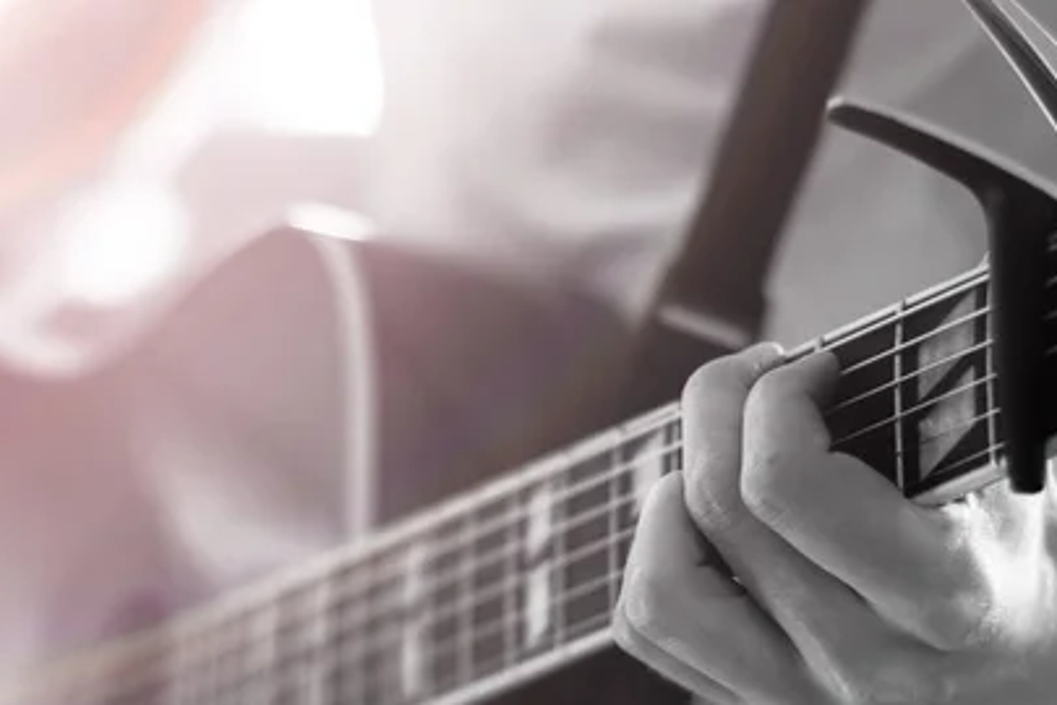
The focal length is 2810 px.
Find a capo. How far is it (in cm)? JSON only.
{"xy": [1011, 270], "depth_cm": 65.3}
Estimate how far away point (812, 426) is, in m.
0.689
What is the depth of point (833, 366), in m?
0.698
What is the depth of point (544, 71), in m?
0.964
